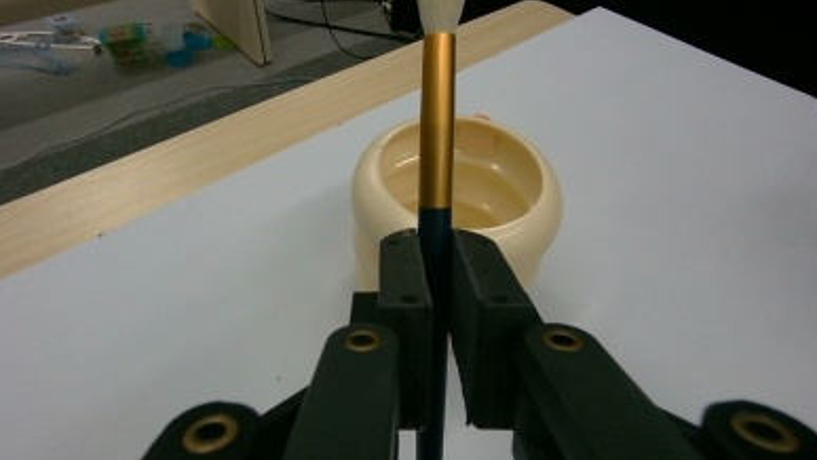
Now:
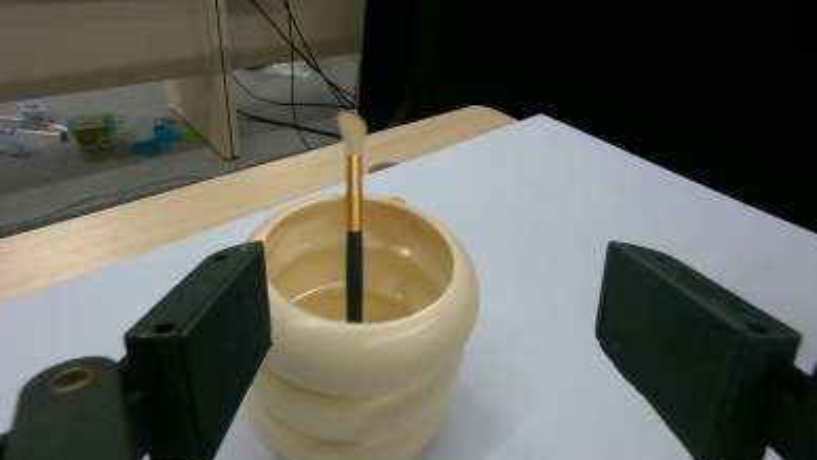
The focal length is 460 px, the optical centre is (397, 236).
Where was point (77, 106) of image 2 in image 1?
[103, 16]
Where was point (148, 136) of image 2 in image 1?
[179, 44]
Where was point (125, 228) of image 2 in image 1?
[211, 148]
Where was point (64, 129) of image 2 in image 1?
[96, 42]
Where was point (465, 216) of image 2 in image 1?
[527, 123]
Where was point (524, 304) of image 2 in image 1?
[588, 208]
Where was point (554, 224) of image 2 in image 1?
[615, 128]
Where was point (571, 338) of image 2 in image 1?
[632, 238]
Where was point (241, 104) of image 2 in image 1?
[267, 3]
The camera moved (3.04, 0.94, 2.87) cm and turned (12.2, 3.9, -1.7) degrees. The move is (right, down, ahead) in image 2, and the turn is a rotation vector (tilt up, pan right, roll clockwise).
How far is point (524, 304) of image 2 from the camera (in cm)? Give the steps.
Same point in image 1: (588, 208)
Lens distortion: small
Corrected for the turn = (588, 208) rotated by (-12.2, -3.9, 1.7) degrees = (553, 311)
Disparity in x = 553 - 524 = 29 px
Pixels from centre = 553 - 397 = 156 px
Depth = (focal length * move right - pixels from centre * move ahead) / disparity = (460 * 3.04 - 156 * 2.87) / 29 = (1398.4 - 447.72) / 29 = 950.68 / 29 = 32.8 cm
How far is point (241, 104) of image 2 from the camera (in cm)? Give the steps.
Same point in image 1: (267, 3)
Lens distortion: small
Corrected for the turn = (267, 3) rotated by (-12.2, -3.9, 1.7) degrees = (250, 108)
Disparity in x = 250 - 241 = 9 px, too small to triangulate
Depth by eye: about 207.8 cm
